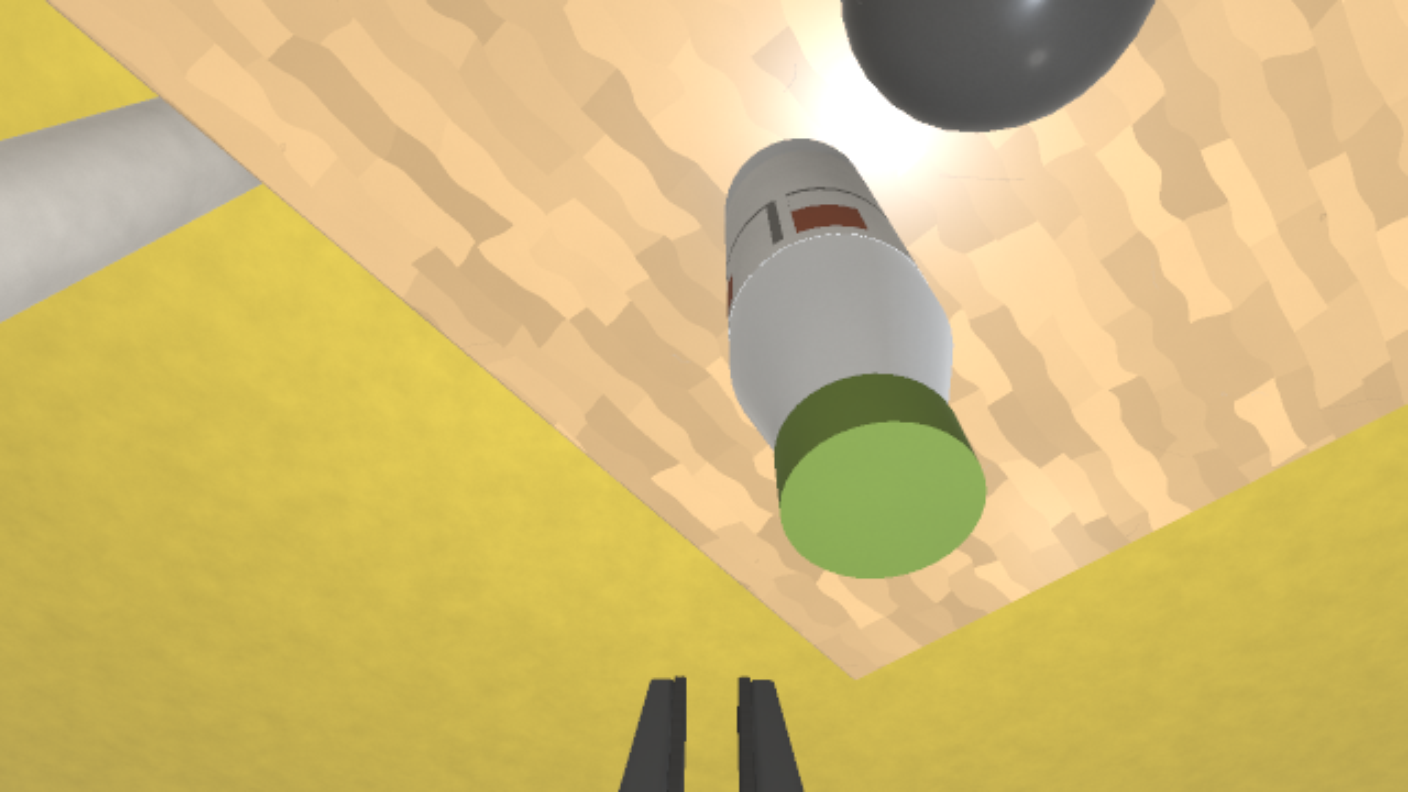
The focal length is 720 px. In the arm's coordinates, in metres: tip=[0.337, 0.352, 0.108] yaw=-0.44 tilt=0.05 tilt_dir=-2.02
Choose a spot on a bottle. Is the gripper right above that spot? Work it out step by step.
Bottle: at (843, 368)
Where the gripper would land: (714, 305)
Error right in the picture ≈ 0.021 m
Error up in the picture ≈ 0.045 m, ignoring height (the point only appears below the landing spot because of the viewpoint)
Picture right, in the arm's axes = (cos(yaw), sin(yaw)) = (cos(-0.44), sin(-0.44)) = (0.905, -0.426)
Picture up, in the arm's axes = (-sin(yaw), cos(yaw)) = (0.426, 0.905)
Move = error right * picture right + error up * picture up = 0.021 * (0.905, -0.426) + 0.045 * (0.426, 0.905) = (0.038, 0.032) m
Goal = tip + move = (0.337, 0.352) + (0.038, 0.032) = (0.375, 0.384) m
Distance to move = sqrt(0.038^2 + 0.032^2) = 0.050 m
Lined up (within 0.02 m)? 0.050 >= 0.02, so no
